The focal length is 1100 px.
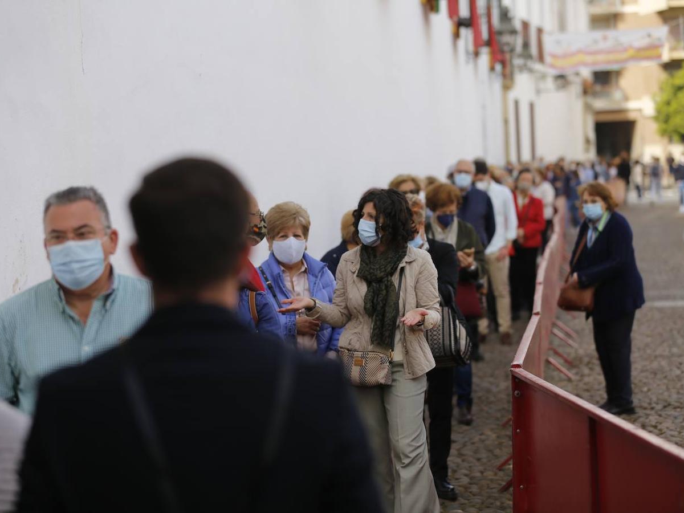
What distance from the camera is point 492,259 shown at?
1175 centimetres

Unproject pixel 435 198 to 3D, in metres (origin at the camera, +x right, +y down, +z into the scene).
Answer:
(0.74, -0.46, 8.66)

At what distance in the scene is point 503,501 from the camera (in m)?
6.54

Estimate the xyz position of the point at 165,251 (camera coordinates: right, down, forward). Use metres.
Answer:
(-0.32, -0.01, 1.96)

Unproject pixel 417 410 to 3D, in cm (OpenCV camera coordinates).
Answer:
(39, 79, 565)

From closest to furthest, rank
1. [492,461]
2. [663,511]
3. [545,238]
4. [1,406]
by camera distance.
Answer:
[1,406]
[663,511]
[492,461]
[545,238]

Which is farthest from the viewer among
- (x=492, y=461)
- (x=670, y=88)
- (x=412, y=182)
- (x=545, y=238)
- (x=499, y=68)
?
(x=670, y=88)

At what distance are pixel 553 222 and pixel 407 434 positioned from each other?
629 inches

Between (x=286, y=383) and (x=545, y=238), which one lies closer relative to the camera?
(x=286, y=383)

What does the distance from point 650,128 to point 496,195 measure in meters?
54.8

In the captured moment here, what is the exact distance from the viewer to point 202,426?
1.87 m

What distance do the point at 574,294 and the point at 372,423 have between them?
9.84 feet

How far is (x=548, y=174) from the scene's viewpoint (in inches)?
992

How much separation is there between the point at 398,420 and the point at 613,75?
202ft

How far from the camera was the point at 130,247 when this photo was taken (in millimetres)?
2048

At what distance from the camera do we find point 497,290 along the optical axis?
11.9 meters

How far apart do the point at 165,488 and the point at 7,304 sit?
5.75ft

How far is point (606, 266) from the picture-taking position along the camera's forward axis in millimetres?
8139

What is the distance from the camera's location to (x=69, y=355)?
3375 millimetres

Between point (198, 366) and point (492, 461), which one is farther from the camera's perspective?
point (492, 461)

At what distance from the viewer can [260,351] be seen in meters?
1.92

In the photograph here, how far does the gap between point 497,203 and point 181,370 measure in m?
10.3

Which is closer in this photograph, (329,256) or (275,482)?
(275,482)
